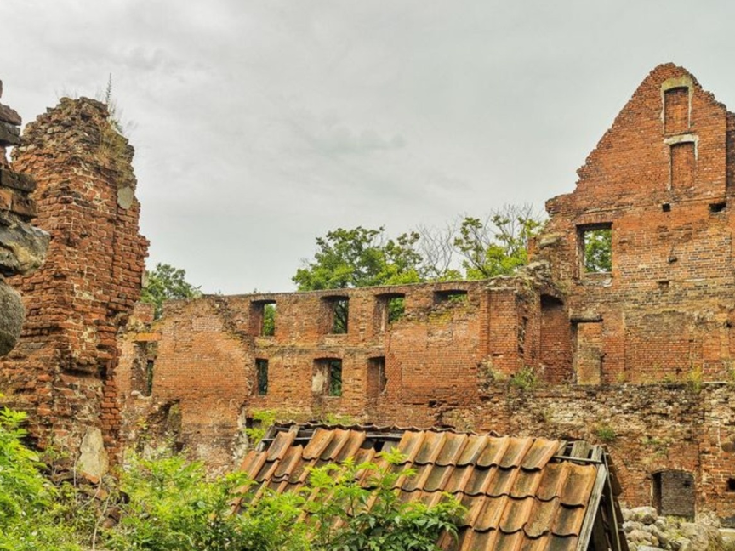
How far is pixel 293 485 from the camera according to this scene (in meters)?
7.16

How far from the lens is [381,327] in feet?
87.8

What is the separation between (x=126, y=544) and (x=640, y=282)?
21.7m

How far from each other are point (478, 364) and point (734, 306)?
730cm

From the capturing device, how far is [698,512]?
18.2 meters

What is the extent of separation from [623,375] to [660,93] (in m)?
8.72

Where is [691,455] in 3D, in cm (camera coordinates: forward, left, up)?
(1835, -732, -407)

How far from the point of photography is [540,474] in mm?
6427

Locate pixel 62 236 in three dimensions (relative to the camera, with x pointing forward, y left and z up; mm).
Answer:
(9412, 3506, 442)

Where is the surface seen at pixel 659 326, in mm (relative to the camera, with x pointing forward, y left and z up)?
(24056, -8599, -1497)

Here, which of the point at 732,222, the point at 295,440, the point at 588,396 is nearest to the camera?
the point at 295,440

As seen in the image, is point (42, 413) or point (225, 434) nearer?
point (42, 413)

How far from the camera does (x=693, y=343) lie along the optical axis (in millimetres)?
23288

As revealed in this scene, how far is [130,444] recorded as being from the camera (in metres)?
26.8

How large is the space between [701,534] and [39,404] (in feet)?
37.0

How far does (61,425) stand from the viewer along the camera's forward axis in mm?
9038

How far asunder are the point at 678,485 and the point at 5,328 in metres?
26.7

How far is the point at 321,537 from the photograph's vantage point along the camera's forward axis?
6151 millimetres

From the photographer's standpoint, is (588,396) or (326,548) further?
(588,396)

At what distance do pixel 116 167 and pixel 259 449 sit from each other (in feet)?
14.2

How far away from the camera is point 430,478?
22.2ft

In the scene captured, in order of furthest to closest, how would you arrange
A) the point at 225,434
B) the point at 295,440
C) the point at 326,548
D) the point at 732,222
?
the point at 225,434, the point at 732,222, the point at 295,440, the point at 326,548

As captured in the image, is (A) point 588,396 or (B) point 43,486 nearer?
(B) point 43,486
